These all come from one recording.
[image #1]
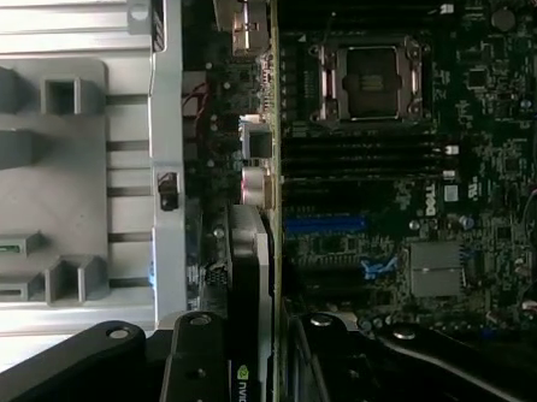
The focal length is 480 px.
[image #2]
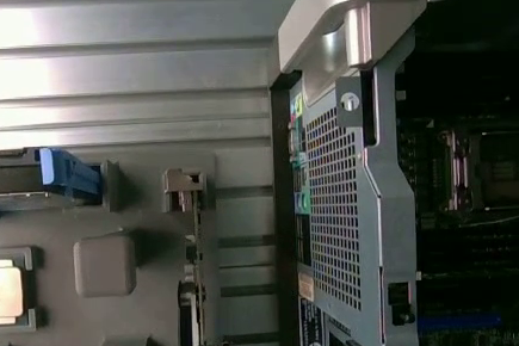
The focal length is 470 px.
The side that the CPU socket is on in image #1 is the right.
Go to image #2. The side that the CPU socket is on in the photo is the right.
